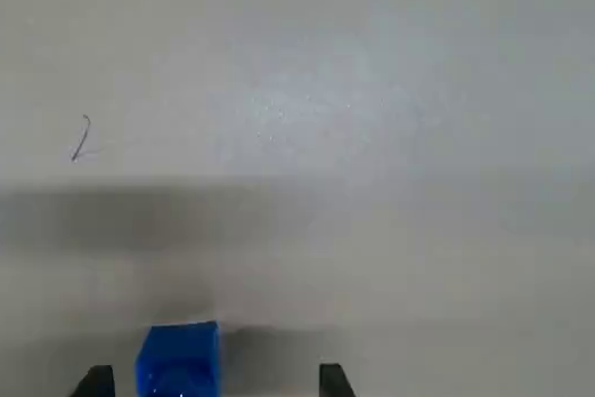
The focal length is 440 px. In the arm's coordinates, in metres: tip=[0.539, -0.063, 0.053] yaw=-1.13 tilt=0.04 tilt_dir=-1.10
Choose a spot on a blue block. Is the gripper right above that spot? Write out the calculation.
Blue block: at (177, 385)
Going straight down, the gripper lands at: (221, 355)
Gap right in the image ≈ -0.015 m
Gap up in the image ≈ -0.001 m
Image right, in the arm's axes = (cos(yaw), sin(yaw)) = (cos(-1.13), sin(-1.13)) = (0.427, -0.904)
Image up, in the arm's axes = (-sin(yaw), cos(yaw)) = (0.904, 0.427)
Move = gap right × image right + gap up × image up = -0.015 × (0.427, -0.904) + (-0.001) × (0.904, 0.427) = (-0.007, 0.013) m
Goal = tip + move = (0.539, -0.063) + (-0.007, 0.013) = (0.532, -0.050) m
Distance to move = √((-0.007)² + 0.013²) = 0.015 m
Lined up (within 0.02 m)? 0.015 < 0.02, so yes
